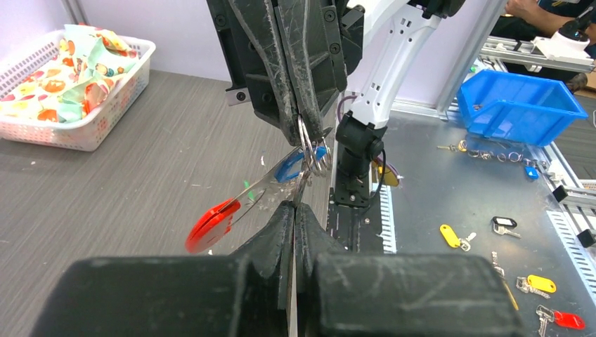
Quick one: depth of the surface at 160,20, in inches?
31.1 inches
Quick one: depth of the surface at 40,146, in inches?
24.7 inches
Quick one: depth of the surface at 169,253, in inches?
19.7 inches
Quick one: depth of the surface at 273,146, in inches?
27.5 inches
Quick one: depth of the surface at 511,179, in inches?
27.3 inches
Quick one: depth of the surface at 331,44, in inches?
7.1 inches
